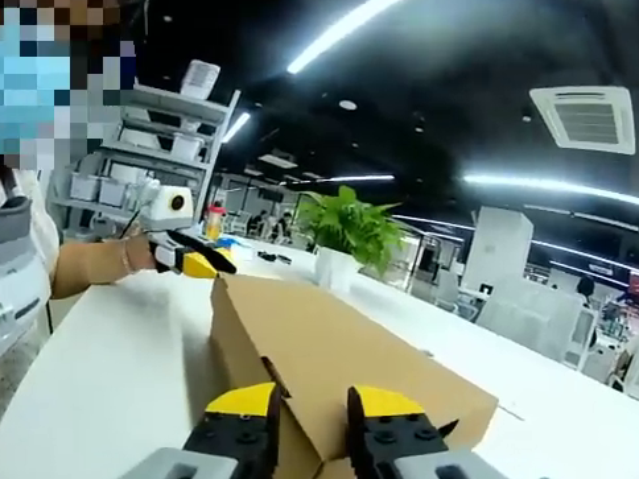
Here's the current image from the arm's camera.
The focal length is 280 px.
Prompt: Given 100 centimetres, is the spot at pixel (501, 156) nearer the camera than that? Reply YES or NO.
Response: NO

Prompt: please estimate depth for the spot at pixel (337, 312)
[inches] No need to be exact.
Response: About 11 inches

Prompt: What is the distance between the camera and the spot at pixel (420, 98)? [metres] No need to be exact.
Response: About 2.70 metres

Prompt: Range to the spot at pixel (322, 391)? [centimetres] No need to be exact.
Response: About 13 centimetres

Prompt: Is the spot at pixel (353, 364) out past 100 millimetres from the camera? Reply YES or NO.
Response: YES

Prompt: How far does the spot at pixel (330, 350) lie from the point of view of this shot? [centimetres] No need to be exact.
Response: About 18 centimetres

